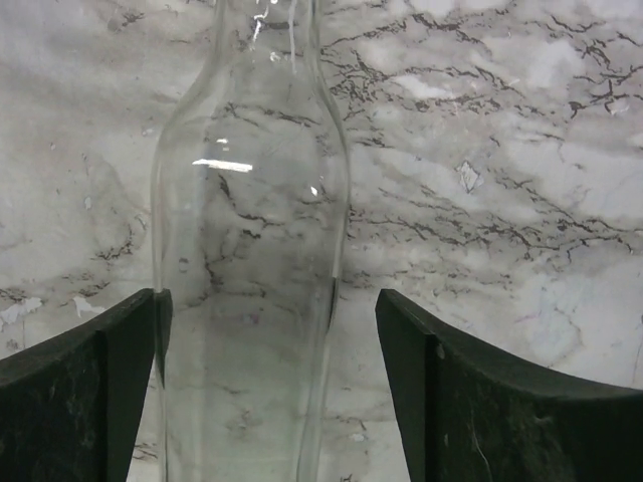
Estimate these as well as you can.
Query: Find the bottle and give the pixel. Answer "n/a" if you can't see it.
Result: (249, 251)
Query: What's the camera depth reading for the spot at pixel (534, 287) (meters)? Leave out the unit.
Result: 0.18
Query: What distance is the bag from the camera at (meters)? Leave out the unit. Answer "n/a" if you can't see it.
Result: n/a
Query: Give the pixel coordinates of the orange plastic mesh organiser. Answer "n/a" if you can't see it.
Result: n/a
